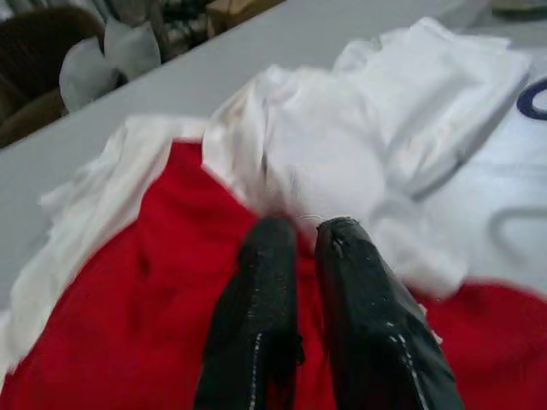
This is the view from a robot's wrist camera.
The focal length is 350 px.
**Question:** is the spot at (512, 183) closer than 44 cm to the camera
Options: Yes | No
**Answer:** Yes

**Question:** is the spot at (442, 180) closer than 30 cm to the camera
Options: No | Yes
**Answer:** Yes

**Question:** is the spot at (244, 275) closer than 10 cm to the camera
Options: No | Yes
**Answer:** Yes

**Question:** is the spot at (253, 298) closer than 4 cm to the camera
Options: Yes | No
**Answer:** No

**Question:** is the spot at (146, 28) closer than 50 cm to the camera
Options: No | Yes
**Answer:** No

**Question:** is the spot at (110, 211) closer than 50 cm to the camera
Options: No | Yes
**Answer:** Yes

